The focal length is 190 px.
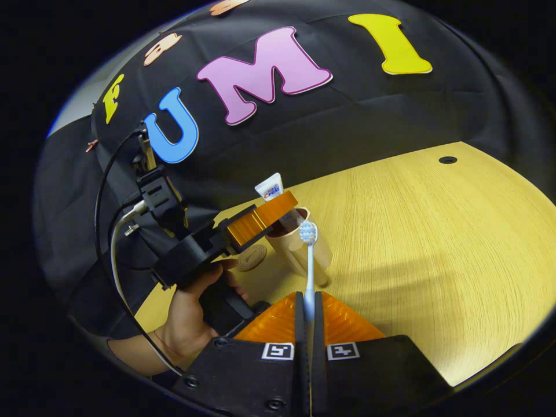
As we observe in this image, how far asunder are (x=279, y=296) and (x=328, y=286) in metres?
0.08

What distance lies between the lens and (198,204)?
0.87 metres

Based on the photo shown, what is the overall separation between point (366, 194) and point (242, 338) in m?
0.40

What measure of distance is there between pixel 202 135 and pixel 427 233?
0.71m

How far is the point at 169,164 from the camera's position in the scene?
71.7 cm

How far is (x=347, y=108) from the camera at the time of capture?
0.41 m

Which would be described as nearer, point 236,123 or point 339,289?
point 339,289

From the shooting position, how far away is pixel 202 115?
1.742ft

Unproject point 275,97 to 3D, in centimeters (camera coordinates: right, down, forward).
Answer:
(-2.1, -35.8, 44.7)

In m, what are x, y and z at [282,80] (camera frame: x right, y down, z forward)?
(-0.004, -0.403, 0.405)

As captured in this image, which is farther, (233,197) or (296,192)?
(233,197)

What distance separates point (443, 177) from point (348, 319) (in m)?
0.39

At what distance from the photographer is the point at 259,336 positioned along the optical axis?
79 millimetres

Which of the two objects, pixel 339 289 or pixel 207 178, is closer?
pixel 339 289

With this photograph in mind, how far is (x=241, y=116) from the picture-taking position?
1.671 ft

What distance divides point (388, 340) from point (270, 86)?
1.963 ft

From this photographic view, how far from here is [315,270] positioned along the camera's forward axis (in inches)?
8.46

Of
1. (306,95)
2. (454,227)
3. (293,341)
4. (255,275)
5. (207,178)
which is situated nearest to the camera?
(293,341)

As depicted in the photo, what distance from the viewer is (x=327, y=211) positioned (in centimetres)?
41.8

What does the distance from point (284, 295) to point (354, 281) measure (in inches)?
4.49

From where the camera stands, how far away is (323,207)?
441 mm

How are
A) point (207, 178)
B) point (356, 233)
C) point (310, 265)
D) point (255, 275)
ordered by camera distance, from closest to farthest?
point (310, 265), point (356, 233), point (255, 275), point (207, 178)

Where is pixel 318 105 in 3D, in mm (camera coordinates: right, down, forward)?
(99, -324, 433)
